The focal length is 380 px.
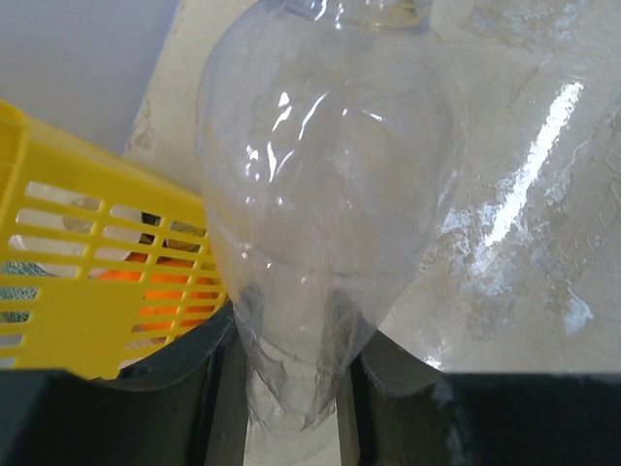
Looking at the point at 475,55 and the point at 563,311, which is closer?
the point at 563,311

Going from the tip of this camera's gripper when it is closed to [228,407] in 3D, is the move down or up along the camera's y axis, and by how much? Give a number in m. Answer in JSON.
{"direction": "down", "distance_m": 0.020}

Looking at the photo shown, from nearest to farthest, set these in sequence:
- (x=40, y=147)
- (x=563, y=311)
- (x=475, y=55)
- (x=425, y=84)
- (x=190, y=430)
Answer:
1. (x=190, y=430)
2. (x=40, y=147)
3. (x=563, y=311)
4. (x=475, y=55)
5. (x=425, y=84)

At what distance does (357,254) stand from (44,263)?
19.6 cm

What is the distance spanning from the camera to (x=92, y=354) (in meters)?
0.272

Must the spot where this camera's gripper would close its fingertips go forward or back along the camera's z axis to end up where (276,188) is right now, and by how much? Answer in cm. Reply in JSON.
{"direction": "forward", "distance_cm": 12.9}

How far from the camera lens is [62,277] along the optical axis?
0.233 meters

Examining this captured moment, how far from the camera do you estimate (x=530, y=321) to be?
0.824 ft

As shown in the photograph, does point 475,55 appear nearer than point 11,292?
No

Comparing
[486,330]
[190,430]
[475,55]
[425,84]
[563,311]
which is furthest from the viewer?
[425,84]

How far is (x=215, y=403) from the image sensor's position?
84 mm

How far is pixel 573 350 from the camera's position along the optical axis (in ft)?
0.777

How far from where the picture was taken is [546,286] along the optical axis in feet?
0.816

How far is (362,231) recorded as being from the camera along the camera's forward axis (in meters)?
0.279

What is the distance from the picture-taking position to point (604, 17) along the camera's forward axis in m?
0.251

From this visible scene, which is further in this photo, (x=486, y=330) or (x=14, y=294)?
(x=486, y=330)

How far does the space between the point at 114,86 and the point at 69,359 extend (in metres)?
0.390

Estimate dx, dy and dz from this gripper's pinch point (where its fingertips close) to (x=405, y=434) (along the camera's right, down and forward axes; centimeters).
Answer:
(2.0, 0.3, -9.6)

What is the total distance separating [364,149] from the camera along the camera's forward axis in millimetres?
307

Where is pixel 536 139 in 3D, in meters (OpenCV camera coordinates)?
(0.154, -0.068, 0.263)

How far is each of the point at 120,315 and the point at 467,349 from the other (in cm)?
25.6

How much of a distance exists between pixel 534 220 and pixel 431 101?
12.6cm

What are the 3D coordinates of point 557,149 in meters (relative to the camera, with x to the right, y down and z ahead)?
(0.165, -0.059, 0.256)

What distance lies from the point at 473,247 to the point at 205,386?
0.244m

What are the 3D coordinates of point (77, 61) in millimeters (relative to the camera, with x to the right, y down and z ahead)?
(-296, -215, 461)

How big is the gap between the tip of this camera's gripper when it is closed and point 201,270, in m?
0.210

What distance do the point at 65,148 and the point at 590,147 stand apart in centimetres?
32.4
